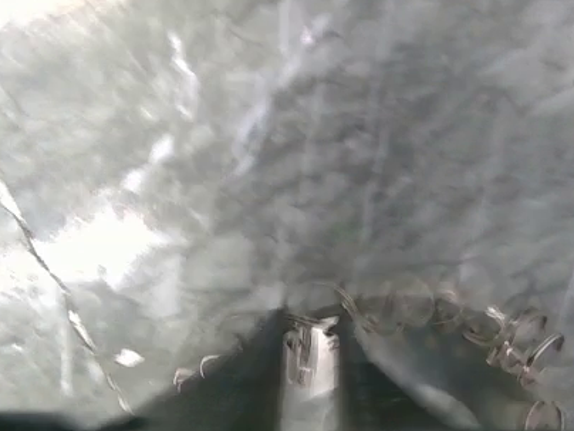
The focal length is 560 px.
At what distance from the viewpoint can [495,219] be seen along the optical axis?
161mm

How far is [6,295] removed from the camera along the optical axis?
0.157 m

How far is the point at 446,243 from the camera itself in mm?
163

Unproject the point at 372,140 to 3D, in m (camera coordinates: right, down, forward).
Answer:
(0.023, -0.020, 0.149)

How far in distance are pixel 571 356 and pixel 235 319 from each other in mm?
118

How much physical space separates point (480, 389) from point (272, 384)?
0.110 meters

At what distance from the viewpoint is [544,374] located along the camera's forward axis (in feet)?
0.609

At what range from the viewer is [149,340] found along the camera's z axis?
16.7cm

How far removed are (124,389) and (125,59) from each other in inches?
3.86

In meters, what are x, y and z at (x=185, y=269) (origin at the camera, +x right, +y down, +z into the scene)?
(-0.028, 0.015, 0.159)

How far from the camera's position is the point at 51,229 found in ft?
0.497

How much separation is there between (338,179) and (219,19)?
50 mm

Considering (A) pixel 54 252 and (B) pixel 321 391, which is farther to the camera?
(B) pixel 321 391

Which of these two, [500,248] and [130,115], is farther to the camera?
[500,248]

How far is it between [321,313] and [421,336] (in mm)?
34

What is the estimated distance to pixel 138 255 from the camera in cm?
15.6

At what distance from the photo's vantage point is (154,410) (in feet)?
0.268

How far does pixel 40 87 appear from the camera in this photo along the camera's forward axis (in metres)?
0.138

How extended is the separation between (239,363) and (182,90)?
7.1 cm

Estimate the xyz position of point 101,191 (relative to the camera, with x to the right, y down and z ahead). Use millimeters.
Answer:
(-48, -6, 149)

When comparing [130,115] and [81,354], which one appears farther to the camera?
[81,354]
